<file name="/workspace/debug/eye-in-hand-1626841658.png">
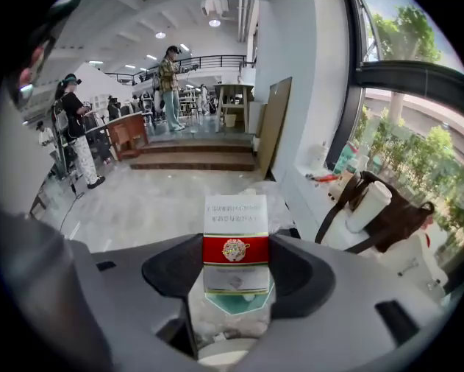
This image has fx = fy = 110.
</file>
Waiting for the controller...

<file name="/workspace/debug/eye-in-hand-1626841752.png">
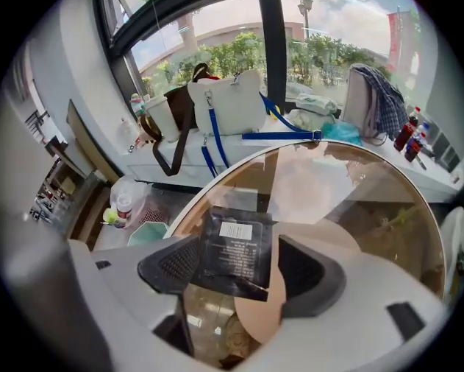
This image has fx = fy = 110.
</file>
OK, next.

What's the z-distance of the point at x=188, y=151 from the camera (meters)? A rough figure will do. 0.39
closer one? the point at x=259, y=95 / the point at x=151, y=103 point at x=259, y=95
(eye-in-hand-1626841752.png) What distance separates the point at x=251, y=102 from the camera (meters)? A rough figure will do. 0.26
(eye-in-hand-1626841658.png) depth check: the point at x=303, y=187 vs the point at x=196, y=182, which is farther point at x=196, y=182
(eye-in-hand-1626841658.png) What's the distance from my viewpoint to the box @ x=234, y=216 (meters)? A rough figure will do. 0.09
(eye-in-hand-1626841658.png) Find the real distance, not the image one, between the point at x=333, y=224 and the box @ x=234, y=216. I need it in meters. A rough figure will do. 0.46
